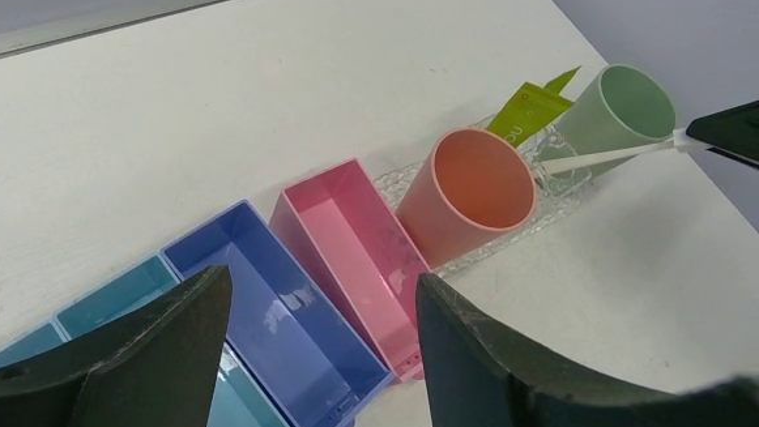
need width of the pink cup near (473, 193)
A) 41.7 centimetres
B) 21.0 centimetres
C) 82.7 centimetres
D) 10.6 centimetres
D) 10.6 centimetres
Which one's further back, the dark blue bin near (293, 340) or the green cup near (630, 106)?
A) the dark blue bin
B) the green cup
B) the green cup
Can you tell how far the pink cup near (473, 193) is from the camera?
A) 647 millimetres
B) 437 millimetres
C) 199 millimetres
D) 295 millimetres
B) 437 millimetres
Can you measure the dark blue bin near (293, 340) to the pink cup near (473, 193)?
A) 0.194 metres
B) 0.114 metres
A) 0.194 metres
